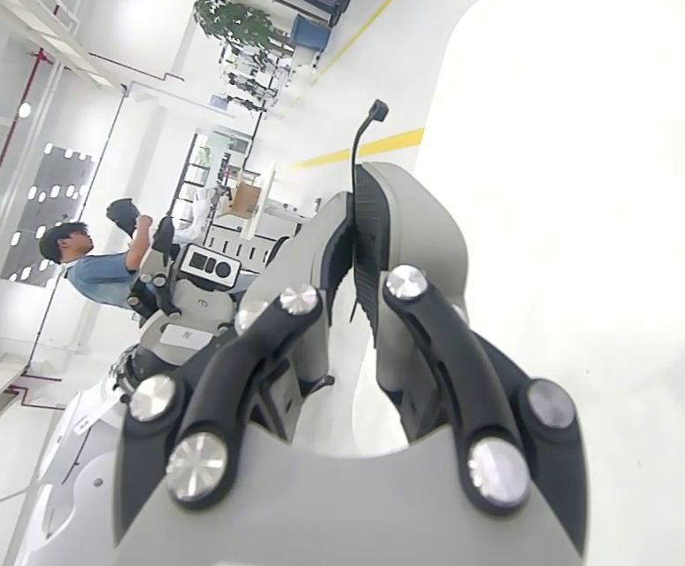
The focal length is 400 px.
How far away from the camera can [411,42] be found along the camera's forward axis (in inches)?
90.93

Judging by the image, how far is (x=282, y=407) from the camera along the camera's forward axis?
8.9cm

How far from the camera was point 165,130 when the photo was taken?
6.051m

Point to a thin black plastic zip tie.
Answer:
(378, 111)

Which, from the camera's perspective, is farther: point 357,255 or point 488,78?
point 488,78

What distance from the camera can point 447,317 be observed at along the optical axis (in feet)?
0.277

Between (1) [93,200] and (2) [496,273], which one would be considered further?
(1) [93,200]

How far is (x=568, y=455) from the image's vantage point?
0.227 feet

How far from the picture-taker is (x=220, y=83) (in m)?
5.878

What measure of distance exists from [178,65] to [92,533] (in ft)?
22.728

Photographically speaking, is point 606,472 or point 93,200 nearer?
point 606,472

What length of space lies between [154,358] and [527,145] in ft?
1.222

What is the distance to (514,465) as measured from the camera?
0.063 meters

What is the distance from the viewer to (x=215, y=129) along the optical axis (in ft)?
20.225

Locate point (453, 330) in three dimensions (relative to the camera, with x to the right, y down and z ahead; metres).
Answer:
(0.022, 0.008, 0.082)

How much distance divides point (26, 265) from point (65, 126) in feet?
7.179

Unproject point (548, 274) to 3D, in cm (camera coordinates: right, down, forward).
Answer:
(15.3, -1.0, 29.4)

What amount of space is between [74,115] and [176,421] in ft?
24.715
